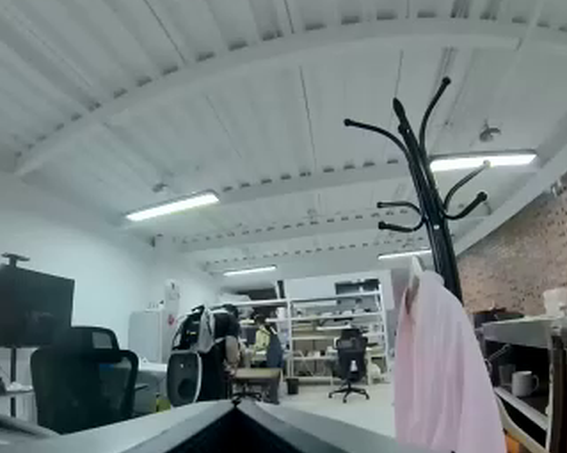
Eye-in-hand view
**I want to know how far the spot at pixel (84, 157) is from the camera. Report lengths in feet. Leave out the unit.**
7.8

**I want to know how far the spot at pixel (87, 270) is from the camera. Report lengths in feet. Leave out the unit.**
9.3

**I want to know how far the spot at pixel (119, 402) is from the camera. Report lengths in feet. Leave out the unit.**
3.1

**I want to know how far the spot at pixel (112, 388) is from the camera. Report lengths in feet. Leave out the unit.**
3.1

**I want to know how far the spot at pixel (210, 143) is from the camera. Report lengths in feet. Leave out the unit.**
8.4

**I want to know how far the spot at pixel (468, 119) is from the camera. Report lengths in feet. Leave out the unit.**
8.0

